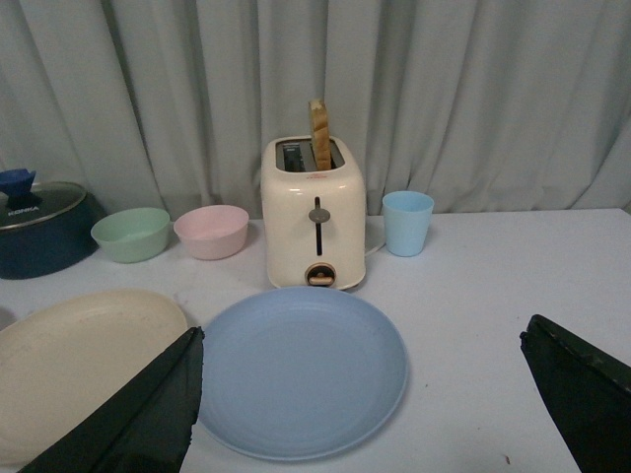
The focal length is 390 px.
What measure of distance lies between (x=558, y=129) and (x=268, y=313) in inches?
21.47

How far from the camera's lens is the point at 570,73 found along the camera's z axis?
1.907 feet

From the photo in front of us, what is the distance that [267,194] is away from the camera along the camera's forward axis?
472 mm

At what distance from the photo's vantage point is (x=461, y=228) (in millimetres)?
686

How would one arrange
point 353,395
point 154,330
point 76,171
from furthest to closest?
point 76,171 → point 154,330 → point 353,395

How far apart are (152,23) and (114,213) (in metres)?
0.30

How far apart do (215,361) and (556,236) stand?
0.58 meters

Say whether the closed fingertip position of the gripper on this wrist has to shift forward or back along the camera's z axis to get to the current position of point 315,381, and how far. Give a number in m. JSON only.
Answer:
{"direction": "forward", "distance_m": 0.305}

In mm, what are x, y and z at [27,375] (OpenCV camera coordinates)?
(-311, 145, 418)

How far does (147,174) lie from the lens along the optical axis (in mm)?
657

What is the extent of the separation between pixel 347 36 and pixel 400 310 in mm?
377

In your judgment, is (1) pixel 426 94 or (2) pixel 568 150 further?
(2) pixel 568 150

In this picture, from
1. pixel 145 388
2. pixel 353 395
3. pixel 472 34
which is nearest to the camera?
pixel 145 388

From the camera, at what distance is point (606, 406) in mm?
73

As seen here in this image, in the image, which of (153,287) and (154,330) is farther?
(153,287)

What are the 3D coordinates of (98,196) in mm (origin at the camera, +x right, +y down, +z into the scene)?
(-373, -77, 667)

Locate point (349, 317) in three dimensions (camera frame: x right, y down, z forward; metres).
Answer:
(0.041, 0.093, 0.477)

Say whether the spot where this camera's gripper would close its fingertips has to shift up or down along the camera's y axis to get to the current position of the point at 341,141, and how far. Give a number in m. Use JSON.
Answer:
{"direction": "up", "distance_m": 0.173}

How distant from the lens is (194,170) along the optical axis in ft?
2.15

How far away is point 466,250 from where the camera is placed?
2.047 feet

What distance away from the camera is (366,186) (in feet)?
2.24

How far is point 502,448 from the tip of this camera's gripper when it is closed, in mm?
332

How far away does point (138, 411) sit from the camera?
0.225ft

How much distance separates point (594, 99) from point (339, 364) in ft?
1.88

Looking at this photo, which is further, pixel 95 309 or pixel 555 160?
pixel 555 160

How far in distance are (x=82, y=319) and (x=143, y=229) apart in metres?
0.23

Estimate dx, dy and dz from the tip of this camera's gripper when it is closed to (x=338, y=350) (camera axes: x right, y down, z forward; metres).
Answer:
(0.018, 0.100, 0.341)
